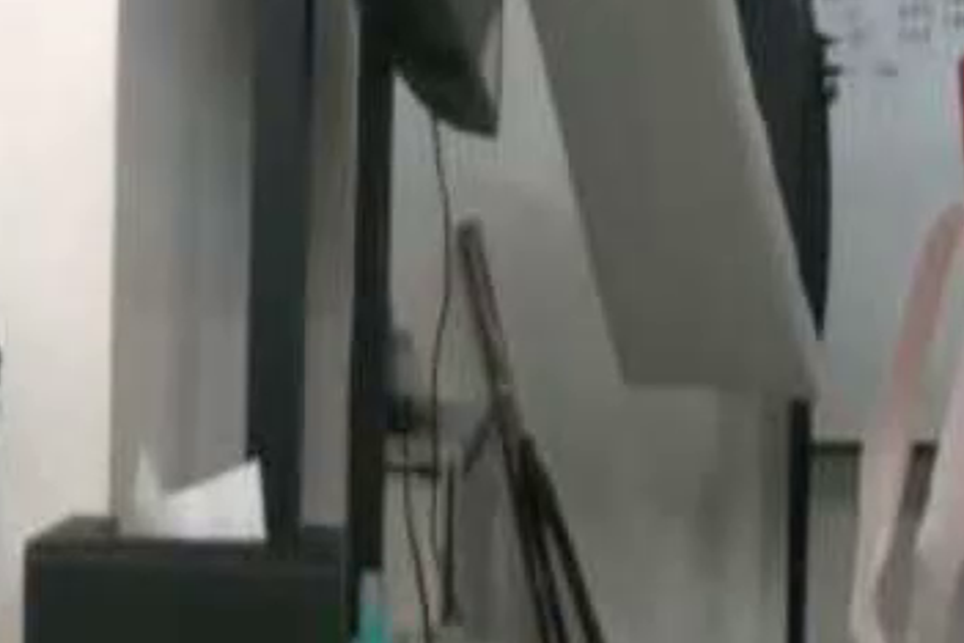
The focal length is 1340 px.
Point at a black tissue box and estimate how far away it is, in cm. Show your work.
Pixel: (157, 641)
Opposite edges: (26, 627), (345, 635)
Size in the image = sqrt((345 - 26)^2 + (635 - 627)^2) = 319 px
Physical size ≈ 20.0 cm
Distance = focal length * physical size / size in the image = 1340 * 20.0 / 319 = 84.0 cm
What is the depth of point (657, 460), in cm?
323.2
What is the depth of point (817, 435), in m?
2.849
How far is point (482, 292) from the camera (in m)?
3.081
